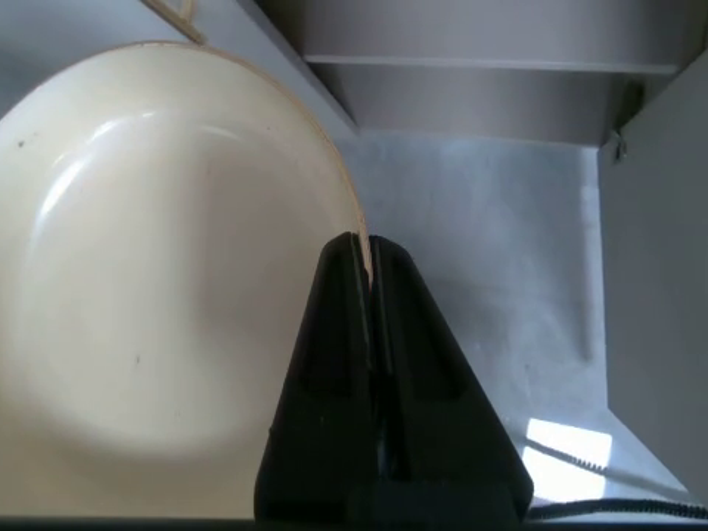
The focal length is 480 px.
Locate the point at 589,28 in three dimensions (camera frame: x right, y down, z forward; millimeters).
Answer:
(229, -231, 483)

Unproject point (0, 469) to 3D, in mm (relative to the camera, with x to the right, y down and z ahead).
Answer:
(-101, 59, 132)

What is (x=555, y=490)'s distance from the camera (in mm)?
867

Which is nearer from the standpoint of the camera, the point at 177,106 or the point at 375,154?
the point at 177,106

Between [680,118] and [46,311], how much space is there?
20.44 inches

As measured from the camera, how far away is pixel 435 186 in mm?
923

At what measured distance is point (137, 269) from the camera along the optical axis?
0.153 metres

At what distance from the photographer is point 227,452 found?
14.4 centimetres

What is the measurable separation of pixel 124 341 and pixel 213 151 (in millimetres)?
67

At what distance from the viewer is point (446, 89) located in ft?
2.588

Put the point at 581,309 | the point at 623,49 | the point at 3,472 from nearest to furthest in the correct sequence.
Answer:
the point at 3,472, the point at 623,49, the point at 581,309

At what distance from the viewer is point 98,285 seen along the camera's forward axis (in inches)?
6.04

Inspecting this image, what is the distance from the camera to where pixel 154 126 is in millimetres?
150

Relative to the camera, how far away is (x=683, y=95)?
447 mm

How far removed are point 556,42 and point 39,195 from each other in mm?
497

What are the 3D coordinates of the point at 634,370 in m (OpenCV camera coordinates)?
(0.332, 0.125, 0.590)

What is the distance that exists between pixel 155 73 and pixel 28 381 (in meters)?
0.103

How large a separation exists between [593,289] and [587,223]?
0.114m

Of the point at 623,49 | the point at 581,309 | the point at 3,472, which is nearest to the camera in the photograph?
the point at 3,472

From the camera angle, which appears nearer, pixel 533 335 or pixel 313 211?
pixel 313 211

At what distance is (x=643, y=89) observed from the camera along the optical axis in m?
0.593

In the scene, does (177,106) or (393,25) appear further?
(393,25)

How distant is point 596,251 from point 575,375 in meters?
0.217
